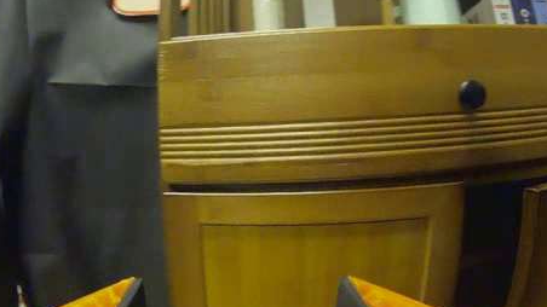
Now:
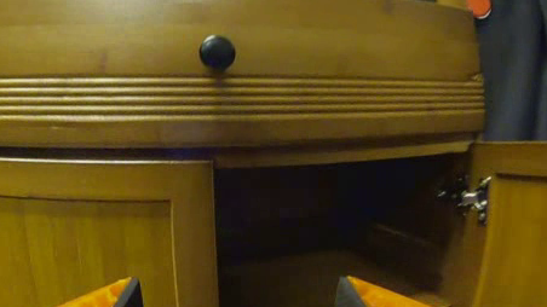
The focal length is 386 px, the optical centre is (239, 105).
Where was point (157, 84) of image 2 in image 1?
[421, 121]
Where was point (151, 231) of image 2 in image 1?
[412, 245]
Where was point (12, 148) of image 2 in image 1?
[296, 183]
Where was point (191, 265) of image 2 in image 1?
[439, 271]
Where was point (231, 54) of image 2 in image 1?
[483, 95]
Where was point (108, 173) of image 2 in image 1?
[384, 199]
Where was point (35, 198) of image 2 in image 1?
[317, 225]
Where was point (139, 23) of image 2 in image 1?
[398, 69]
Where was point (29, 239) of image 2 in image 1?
[305, 260]
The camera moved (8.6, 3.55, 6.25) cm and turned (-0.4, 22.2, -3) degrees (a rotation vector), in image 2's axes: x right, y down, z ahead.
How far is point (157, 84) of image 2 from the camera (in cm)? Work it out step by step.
In image 1: (421, 121)
Lens distortion: too large to triangulate
Estimated depth ≈ 27.1 cm
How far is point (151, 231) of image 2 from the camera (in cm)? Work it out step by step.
In image 1: (412, 245)
Lens distortion: too large to triangulate
Estimated depth ≈ 26.6 cm
